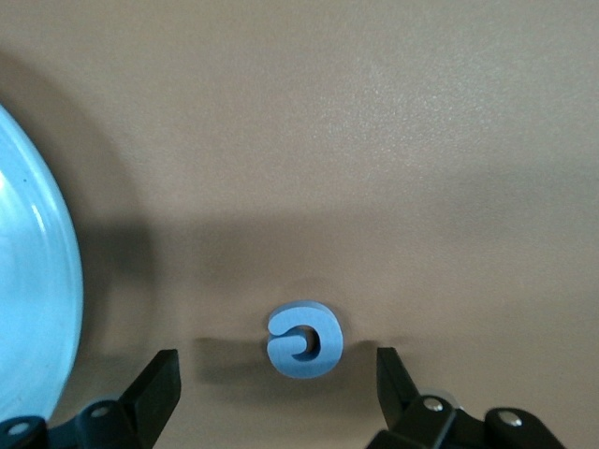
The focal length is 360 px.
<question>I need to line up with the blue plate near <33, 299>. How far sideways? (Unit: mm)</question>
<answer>99 millimetres left</answer>
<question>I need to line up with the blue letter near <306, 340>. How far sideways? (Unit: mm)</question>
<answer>13 millimetres right</answer>
